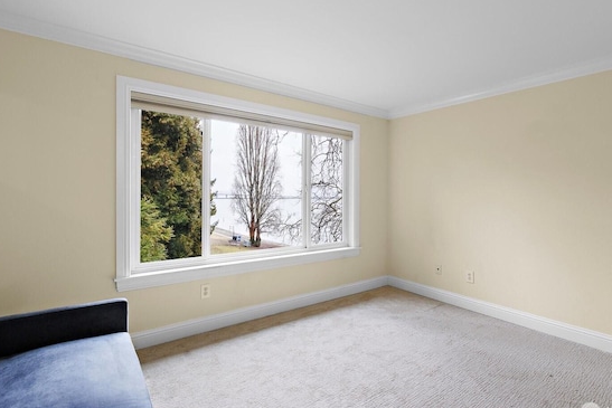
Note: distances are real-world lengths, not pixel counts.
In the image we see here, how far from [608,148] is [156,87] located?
369 cm

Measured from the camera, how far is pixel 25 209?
2.28m

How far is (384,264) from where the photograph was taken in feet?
14.5

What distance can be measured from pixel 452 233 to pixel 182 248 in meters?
2.83

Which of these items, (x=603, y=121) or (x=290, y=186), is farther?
(x=290, y=186)

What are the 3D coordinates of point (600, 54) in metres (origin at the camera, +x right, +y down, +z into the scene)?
(2.31, -1.18, 2.37)

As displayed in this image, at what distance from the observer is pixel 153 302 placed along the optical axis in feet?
9.06

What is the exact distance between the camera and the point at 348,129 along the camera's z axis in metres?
3.96

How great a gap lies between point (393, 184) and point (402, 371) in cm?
254

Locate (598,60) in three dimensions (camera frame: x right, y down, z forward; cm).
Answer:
(237, -116, 245)

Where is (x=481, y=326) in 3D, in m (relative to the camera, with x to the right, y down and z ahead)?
(1.66, 1.15, 3.02)

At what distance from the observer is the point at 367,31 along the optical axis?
2166 millimetres

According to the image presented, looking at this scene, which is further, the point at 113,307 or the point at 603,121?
the point at 603,121

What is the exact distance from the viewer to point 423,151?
3917 mm

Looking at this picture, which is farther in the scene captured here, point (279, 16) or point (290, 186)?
point (290, 186)

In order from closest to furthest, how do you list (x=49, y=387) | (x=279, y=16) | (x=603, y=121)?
(x=49, y=387)
(x=279, y=16)
(x=603, y=121)

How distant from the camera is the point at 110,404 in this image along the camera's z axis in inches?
54.3

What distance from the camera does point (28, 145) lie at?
228cm

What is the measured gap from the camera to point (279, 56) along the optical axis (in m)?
2.61

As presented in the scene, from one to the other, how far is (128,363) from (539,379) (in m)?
2.54

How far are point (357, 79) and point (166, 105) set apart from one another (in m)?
1.75

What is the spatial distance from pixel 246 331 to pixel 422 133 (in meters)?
2.96

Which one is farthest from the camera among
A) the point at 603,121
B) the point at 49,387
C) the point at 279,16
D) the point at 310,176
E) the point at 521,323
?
the point at 310,176
